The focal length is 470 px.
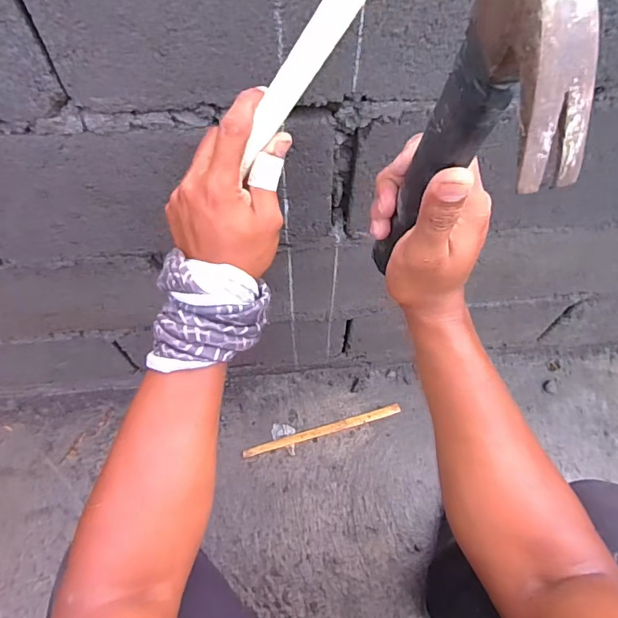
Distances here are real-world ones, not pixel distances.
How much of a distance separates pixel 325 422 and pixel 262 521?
0.751ft

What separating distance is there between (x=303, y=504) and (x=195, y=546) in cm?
57.8

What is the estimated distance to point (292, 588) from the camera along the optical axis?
0.831 m

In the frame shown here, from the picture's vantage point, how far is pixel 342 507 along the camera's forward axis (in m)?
0.899

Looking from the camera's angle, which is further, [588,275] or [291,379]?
[291,379]

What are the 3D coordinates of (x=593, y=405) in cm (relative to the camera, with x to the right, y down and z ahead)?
(62.0, 21.2, 101.2)

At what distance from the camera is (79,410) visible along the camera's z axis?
97.1 centimetres

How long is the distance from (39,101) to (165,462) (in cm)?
31.5

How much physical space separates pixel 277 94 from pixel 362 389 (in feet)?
2.504

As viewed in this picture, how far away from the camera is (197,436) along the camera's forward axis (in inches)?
14.38

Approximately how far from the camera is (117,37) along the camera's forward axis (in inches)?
14.01

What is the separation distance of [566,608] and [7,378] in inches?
38.46

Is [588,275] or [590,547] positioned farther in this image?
[588,275]

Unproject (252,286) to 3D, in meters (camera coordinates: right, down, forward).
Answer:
(-0.046, -0.018, 0.377)

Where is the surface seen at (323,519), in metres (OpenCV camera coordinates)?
(0.028, 0.408, 0.887)

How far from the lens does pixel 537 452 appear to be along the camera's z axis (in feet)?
1.214

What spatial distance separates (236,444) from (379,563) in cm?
35.6

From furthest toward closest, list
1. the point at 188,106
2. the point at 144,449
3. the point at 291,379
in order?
the point at 291,379 → the point at 188,106 → the point at 144,449

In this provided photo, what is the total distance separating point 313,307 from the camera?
76.4cm

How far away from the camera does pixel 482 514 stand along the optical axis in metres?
0.364

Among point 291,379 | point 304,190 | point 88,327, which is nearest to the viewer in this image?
point 304,190

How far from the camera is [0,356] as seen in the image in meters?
0.824

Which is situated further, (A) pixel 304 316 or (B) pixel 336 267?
(A) pixel 304 316
